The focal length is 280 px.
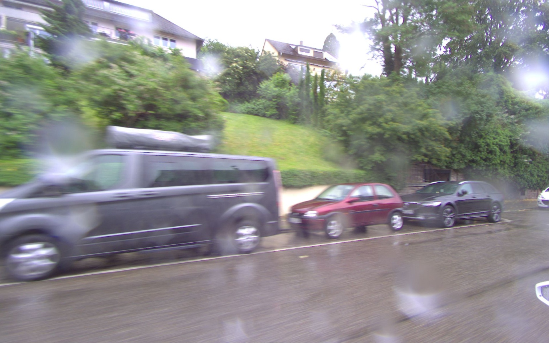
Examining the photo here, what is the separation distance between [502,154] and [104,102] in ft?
76.2

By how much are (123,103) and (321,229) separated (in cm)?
718

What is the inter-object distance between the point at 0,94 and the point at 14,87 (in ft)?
1.80

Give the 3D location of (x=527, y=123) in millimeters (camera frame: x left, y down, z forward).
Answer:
(-17442, -3326, 19589)

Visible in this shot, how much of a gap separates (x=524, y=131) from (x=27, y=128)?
2678 cm

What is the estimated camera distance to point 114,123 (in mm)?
10496

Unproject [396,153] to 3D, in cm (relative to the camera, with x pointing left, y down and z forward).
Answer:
(-533, -88, 1248)

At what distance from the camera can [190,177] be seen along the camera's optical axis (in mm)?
5282

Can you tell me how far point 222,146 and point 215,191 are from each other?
7594mm

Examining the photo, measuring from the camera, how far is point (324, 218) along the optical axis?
7107 mm

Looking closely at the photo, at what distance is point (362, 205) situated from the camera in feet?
25.2

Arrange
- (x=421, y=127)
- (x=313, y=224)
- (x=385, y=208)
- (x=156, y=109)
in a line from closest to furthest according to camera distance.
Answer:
(x=313, y=224) → (x=385, y=208) → (x=156, y=109) → (x=421, y=127)

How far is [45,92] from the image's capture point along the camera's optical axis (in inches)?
333

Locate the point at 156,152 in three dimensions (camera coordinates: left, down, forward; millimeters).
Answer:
(2379, -400, 5587)

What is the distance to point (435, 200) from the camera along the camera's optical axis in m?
9.10

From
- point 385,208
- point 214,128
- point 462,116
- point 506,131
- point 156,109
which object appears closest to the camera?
point 385,208

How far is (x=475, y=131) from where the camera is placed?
57.4ft

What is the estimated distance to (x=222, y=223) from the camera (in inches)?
210

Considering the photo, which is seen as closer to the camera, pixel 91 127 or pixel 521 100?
pixel 91 127

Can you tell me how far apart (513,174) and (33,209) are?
1047 inches

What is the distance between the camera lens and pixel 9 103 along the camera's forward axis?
24.9 ft

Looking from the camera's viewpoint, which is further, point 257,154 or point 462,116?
point 462,116

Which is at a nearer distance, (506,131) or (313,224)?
(313,224)
